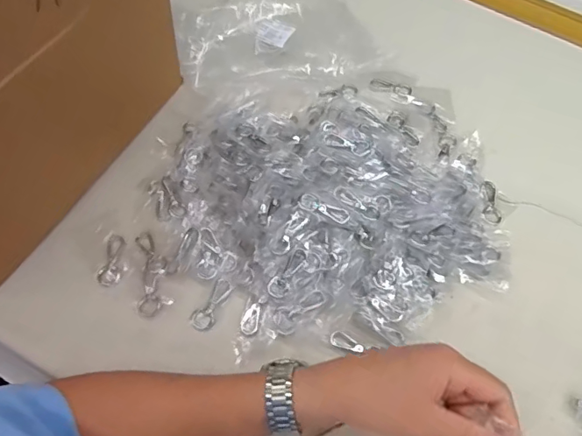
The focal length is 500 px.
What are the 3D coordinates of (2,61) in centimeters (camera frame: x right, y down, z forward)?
(-23.4, -12.7, 40.5)

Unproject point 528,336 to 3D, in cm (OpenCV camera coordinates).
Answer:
(24.7, 12.4, 52.1)

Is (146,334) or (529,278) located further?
(529,278)

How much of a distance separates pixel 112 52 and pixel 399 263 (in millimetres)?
376

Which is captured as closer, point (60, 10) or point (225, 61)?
point (60, 10)

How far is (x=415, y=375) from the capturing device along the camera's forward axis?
37.6cm

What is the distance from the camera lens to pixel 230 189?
0.551m

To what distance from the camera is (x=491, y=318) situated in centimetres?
52.8

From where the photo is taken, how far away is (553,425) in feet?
1.555

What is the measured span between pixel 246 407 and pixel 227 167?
0.271 metres

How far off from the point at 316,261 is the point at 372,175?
0.118 metres

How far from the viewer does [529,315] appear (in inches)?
20.89

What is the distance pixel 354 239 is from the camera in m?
0.542

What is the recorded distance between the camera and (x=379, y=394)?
37.7cm

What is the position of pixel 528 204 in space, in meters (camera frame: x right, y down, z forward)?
(0.288, -0.017, 0.607)

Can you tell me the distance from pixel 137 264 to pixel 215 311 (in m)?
0.103

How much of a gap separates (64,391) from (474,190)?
1.594 ft

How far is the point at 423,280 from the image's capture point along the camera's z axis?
1.712 feet

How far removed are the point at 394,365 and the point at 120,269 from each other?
1.013 feet

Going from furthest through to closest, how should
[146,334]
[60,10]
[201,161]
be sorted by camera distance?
[201,161] > [146,334] > [60,10]

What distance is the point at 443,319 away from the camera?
52.1cm

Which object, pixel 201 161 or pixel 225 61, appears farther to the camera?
pixel 225 61

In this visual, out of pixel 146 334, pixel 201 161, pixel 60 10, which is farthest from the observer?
pixel 201 161
